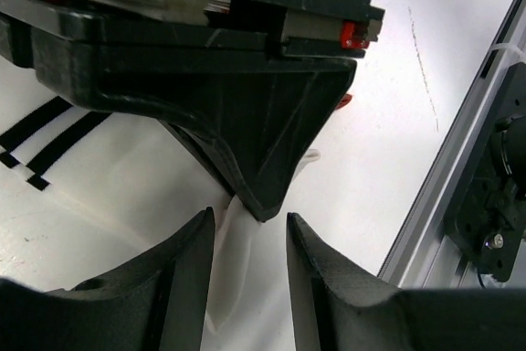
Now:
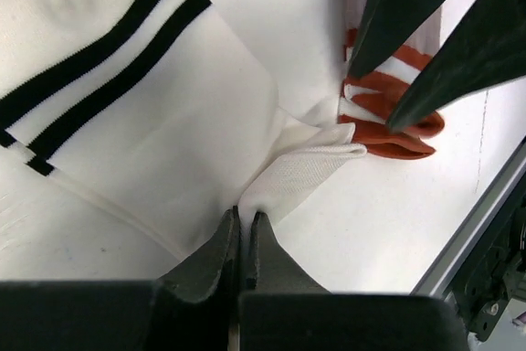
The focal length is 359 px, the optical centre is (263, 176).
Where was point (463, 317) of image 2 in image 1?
[471, 260]
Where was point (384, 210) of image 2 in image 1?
[330, 162]
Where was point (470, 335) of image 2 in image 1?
[486, 277]
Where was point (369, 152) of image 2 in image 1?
hidden
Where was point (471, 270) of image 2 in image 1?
[458, 206]
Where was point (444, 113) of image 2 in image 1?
[368, 63]
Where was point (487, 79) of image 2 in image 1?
moved
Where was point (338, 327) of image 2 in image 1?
on the gripper
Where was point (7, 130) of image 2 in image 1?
moved
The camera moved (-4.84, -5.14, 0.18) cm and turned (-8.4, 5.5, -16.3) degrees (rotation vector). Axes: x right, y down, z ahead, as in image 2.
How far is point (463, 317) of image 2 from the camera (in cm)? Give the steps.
Match in image 1: (471, 260)
Lens distortion: small
Without the rotation = (471, 260) rotated by (8.4, -5.5, 16.3) degrees = (400, 250)
Parallax in y = 250 - 317 = -67 px
Pixels from centre = 250 - 176 = 74 px
Depth = (focal length · move down - pixels from centre · move ahead) / parallax = (359 · (-5.14) - 74 · 0.18) / (-67) = (-1845.26 - 13.32) / (-67) = -1858.58 / (-67) = 27.7 cm
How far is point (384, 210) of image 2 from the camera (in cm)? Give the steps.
Match in image 1: (330, 162)
Lens distortion: small
Without the rotation = (330, 162) rotated by (8.4, -5.5, 16.3) degrees = (305, 124)
Parallax in y = 124 - 210 = -86 px
Pixels from centre = 124 - 176 = -52 px
Depth = (focal length · move down - pixels from centre · move ahead) / parallax = (359 · (-5.14) - (-52) · 0.18) / (-86) = (-1845.26 - (-9.36)) / (-86) = -1835.9 / (-86) = 21.3 cm
